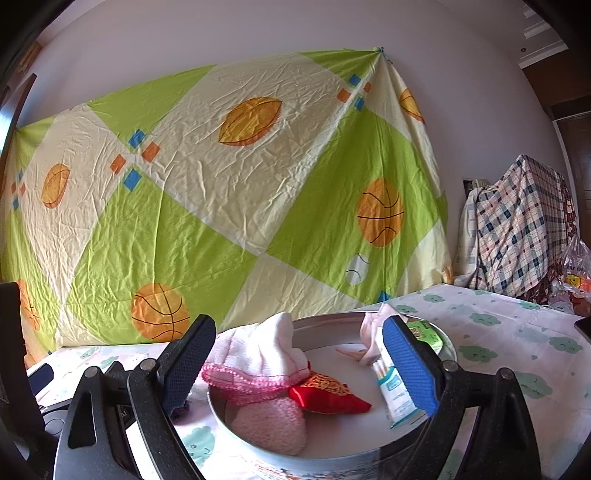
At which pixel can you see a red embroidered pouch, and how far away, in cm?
(329, 395), 18.3 cm

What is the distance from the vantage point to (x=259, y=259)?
1.518ft

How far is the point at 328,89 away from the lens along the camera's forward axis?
0.461 m

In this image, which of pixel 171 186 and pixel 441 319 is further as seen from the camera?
pixel 171 186

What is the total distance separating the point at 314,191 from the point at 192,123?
0.314 metres

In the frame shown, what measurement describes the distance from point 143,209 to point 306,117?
0.412 metres

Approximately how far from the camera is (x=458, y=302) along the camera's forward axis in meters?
0.407

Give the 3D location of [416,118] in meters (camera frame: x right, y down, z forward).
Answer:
(0.342, -0.391, 0.504)

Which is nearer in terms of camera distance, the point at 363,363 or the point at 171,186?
the point at 363,363

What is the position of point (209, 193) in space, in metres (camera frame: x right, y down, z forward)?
(-0.176, -0.122, 0.418)

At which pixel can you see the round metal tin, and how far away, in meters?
(449, 351), 0.190 meters

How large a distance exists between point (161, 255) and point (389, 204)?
53.3 cm

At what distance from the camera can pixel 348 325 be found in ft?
1.124

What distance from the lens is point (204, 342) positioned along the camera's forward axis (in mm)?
96

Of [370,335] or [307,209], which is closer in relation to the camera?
[370,335]

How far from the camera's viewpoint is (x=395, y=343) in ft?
0.312

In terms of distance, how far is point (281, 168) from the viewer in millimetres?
451

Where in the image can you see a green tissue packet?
(425, 334)

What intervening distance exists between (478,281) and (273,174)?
655 millimetres

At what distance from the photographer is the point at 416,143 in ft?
1.672
